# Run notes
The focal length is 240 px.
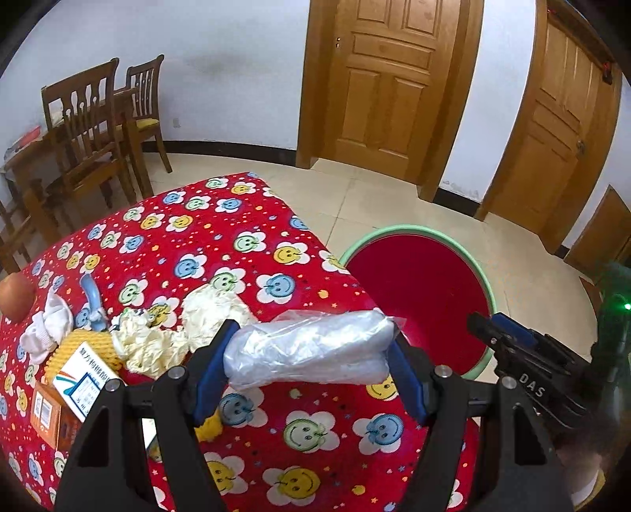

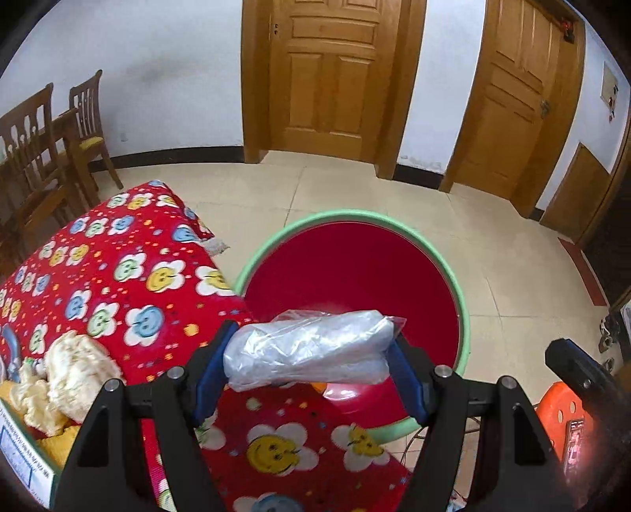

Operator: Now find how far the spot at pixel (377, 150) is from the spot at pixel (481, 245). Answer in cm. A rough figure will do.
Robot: It comes to 93 centimetres.
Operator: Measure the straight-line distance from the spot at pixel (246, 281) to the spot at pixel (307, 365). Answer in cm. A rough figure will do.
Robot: Roughly 17 centimetres.
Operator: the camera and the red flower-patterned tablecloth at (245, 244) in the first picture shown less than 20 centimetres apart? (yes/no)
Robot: No
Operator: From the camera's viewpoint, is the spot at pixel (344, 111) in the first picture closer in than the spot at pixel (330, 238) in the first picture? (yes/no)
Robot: No
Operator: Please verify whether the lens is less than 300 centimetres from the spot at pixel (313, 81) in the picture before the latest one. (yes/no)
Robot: Yes
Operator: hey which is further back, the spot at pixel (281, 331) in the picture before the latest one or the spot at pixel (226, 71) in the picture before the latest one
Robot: The spot at pixel (226, 71) in the picture before the latest one is further away.
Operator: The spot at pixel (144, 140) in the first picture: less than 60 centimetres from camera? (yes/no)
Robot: No
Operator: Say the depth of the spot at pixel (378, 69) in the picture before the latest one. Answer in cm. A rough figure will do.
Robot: 117 centimetres from the camera.
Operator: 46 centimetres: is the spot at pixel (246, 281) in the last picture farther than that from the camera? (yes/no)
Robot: No
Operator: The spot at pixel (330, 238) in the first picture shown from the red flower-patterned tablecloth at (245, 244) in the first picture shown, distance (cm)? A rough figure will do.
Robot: Just about 89 centimetres.
